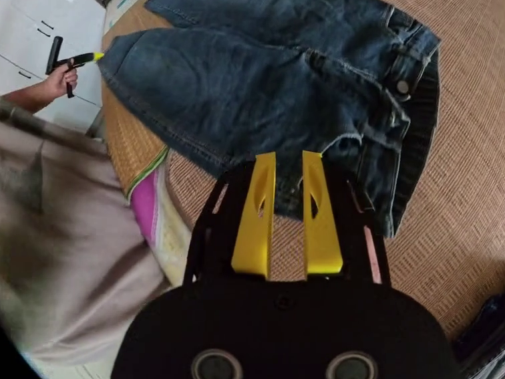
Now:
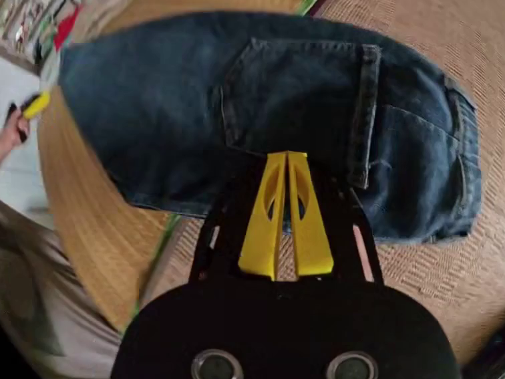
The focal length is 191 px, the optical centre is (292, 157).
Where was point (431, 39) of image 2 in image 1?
[437, 18]
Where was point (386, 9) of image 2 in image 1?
out of view
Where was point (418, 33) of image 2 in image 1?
[428, 13]
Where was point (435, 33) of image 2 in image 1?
[442, 16]
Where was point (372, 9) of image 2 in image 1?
out of view
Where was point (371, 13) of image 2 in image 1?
out of view
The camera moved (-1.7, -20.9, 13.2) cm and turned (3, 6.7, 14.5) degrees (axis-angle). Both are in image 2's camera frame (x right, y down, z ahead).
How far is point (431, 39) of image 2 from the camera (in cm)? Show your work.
Same point in image 1: (437, 18)
Lens distortion: too large to triangulate
Depth ≈ 25.7 cm
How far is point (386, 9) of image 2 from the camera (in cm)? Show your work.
Same point in image 1: out of view, so can't triangulate
Depth ≈ 27.4 cm
